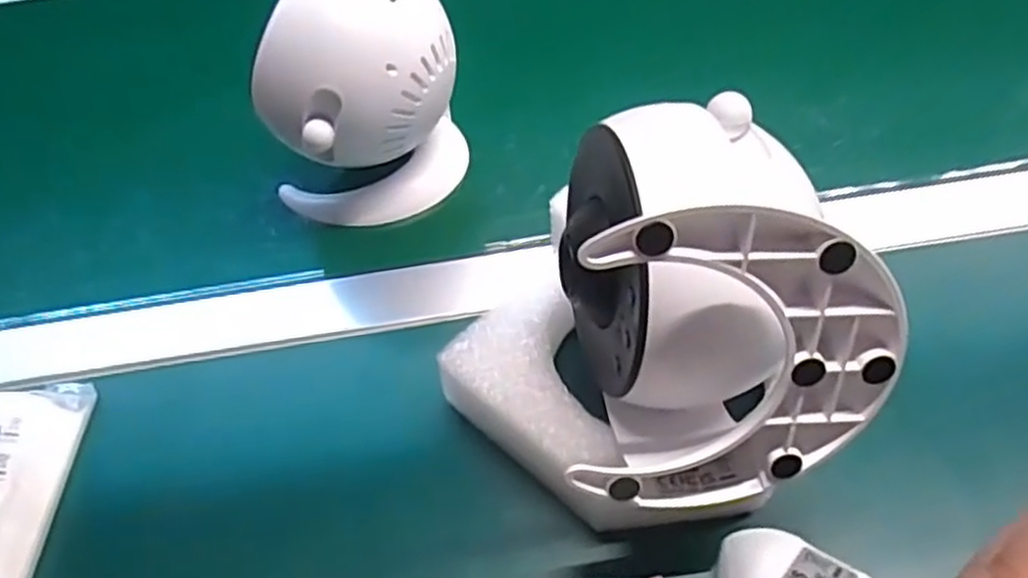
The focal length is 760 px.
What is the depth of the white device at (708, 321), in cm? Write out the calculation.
Edge pixels: (732, 90), (732, 496)
Real size ≈ 14.6 cm
Size in pixels = 496 − 90 = 406 px
Distance from the camera = focal length × real size / size in pixels = 760 × 14.6 / 406 = 27.3 cm
